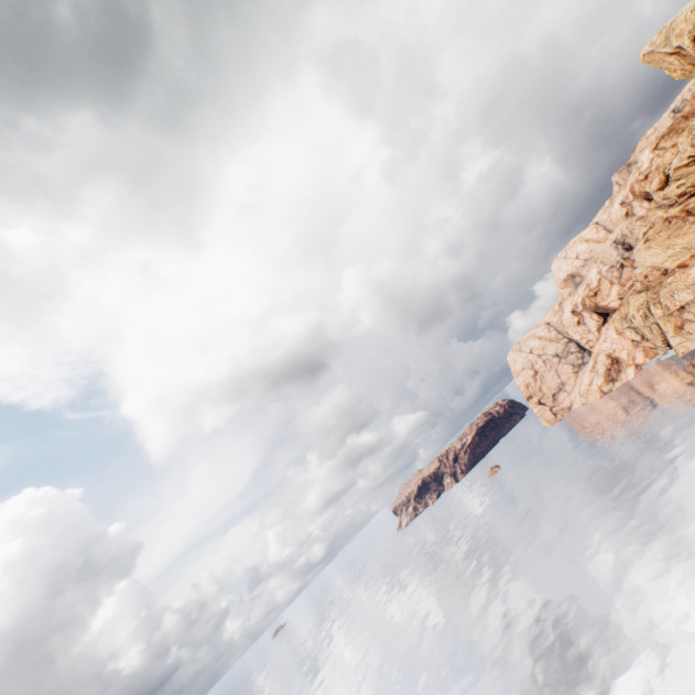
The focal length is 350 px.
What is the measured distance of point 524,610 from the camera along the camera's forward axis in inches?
2115

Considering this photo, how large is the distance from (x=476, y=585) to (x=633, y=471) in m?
37.9

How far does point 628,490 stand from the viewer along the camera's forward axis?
57080 mm

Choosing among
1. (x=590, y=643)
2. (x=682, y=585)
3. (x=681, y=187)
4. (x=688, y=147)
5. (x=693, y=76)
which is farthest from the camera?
(x=681, y=187)

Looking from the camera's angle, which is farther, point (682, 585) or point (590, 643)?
point (590, 643)

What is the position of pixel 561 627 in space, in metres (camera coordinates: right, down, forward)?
(27.28, 35.75, 45.16)

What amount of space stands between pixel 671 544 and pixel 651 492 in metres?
12.3

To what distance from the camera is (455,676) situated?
5434 cm

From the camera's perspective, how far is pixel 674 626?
33.7m

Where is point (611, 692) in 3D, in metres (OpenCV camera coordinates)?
(24.98, 32.61, 33.46)

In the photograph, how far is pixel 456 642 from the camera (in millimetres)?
61788

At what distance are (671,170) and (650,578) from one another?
251 ft

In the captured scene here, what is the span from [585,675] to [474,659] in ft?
73.4

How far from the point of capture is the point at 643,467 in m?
58.8

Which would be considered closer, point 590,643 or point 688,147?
point 590,643

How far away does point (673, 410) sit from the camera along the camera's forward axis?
65926mm

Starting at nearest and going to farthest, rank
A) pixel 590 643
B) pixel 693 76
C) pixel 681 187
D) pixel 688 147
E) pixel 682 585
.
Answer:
pixel 682 585
pixel 590 643
pixel 693 76
pixel 688 147
pixel 681 187

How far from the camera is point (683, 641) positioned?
31.9 m

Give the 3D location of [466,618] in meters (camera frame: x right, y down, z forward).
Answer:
(22.10, 50.41, 65.65)

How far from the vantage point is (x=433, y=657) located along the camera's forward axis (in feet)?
210

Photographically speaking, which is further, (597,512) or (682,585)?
(597,512)

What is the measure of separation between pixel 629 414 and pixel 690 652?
60615 mm

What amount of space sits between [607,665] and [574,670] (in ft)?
13.9
